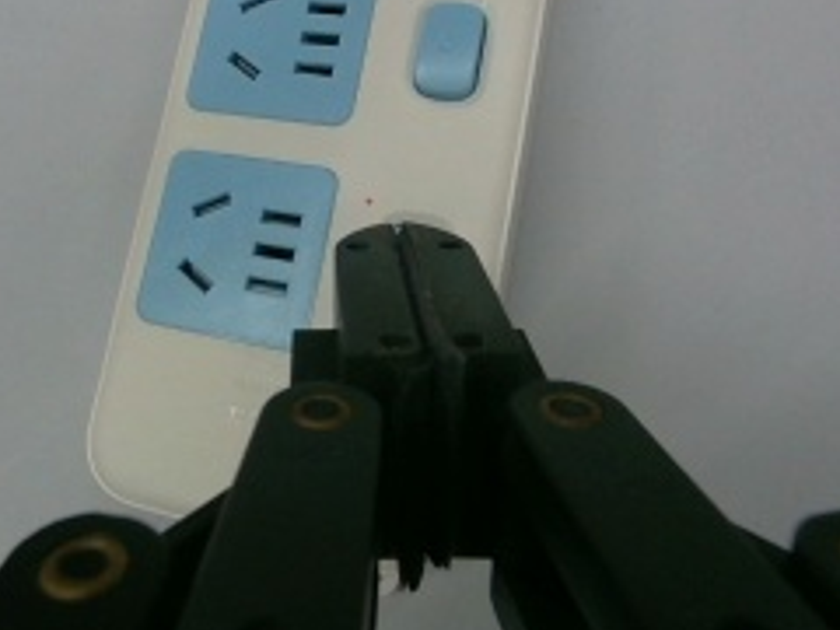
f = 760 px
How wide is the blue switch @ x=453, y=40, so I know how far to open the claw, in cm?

around 1.1 centimetres

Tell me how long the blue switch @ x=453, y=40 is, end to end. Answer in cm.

around 1.9 centimetres

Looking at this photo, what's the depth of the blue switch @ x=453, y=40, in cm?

around 13.8 centimetres

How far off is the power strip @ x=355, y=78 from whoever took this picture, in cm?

around 14.2 centimetres

